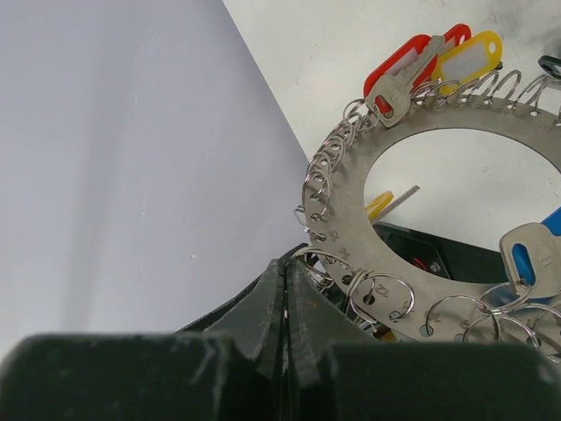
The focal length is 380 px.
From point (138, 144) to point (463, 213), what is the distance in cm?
62.9

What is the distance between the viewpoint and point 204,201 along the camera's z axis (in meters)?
0.816

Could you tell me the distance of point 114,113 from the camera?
75.7 cm

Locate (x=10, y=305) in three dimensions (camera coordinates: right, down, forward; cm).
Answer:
(-52.3, 18.5, 74.2)

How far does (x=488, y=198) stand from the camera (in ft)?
1.106

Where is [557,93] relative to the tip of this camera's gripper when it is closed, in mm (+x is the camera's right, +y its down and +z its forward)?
(165, -90, 75)

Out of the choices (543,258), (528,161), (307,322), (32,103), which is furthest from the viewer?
(32,103)

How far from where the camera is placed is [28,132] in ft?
2.368

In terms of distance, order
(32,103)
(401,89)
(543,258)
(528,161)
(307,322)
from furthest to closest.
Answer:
(32,103), (528,161), (401,89), (543,258), (307,322)

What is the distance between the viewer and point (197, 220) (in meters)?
0.816

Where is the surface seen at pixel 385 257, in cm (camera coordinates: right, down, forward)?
(4.2, 1.9, 15.1)

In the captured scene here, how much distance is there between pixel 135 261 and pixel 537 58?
0.755 metres

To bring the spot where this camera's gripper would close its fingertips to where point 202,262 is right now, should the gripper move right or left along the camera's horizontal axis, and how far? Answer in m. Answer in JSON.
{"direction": "left", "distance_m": 0.173}

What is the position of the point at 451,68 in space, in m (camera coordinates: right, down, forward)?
(0.081, -0.067, 0.176)

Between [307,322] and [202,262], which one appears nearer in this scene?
[307,322]

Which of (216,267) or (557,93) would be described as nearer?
(557,93)

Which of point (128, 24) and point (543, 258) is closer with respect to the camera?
point (543, 258)

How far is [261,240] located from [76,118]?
44.4 cm

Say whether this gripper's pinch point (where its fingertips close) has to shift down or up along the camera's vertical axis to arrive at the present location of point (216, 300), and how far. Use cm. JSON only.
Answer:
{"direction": "down", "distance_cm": 18.1}

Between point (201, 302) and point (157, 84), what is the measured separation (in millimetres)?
465

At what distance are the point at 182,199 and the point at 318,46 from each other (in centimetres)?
45.3

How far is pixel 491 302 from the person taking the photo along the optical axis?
5.29 inches

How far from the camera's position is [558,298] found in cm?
12.9

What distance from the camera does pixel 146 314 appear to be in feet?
2.644

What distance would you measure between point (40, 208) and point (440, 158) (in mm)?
723

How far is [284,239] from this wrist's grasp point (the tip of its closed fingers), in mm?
723

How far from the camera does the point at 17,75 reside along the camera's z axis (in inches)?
27.91
